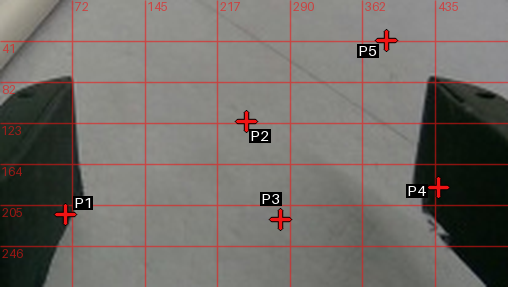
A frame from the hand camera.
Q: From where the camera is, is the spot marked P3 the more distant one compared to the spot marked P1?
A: Yes
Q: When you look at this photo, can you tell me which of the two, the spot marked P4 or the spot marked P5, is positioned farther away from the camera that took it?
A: spot marked P5
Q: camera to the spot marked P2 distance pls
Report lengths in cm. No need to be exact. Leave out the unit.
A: 14
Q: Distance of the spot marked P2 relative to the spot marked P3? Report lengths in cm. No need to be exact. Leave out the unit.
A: 3
